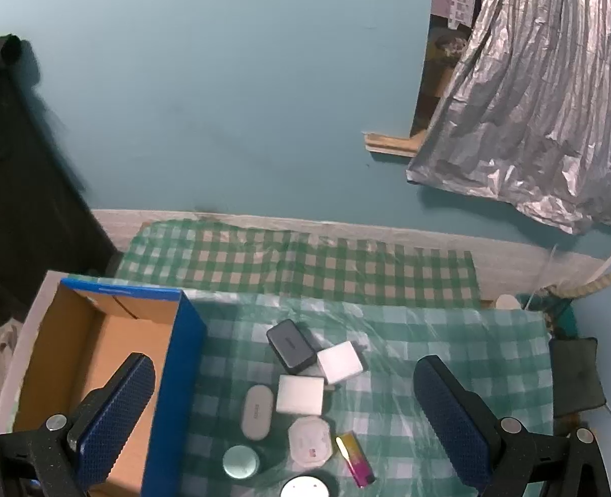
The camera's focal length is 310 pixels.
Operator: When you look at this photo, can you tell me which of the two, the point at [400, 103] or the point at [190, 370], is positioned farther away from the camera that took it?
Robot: point at [400, 103]
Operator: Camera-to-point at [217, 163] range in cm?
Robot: 78.7
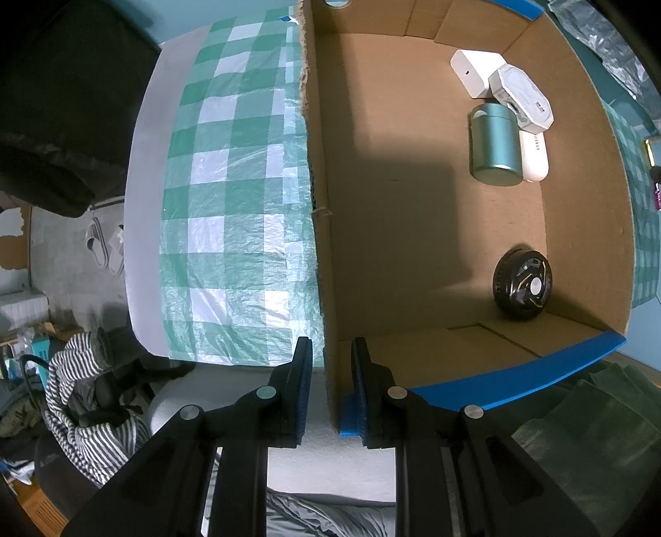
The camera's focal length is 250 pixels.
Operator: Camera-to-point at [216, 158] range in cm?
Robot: 17.5
